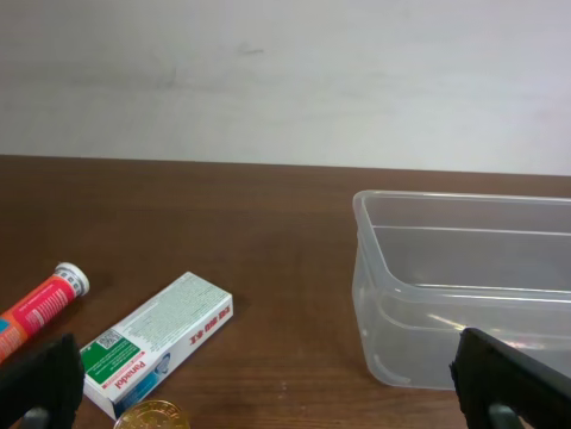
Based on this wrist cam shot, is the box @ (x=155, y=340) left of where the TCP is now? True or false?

true

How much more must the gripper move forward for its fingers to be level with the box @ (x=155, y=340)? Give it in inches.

5.5 inches

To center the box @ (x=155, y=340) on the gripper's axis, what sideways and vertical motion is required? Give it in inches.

3.3 inches to the left, then 5.2 inches down

